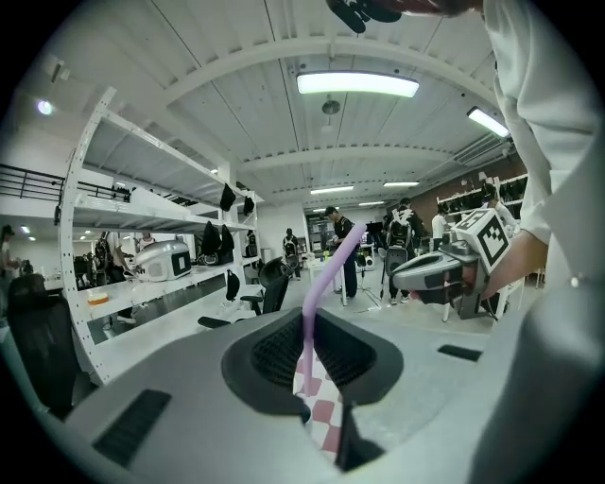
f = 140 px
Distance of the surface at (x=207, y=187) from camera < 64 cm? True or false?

False.

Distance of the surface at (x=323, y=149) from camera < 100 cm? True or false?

False.

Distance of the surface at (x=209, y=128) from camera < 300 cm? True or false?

True.

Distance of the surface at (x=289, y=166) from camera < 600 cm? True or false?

True.

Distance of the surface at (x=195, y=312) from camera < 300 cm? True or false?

True.

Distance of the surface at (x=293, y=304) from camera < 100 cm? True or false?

False.

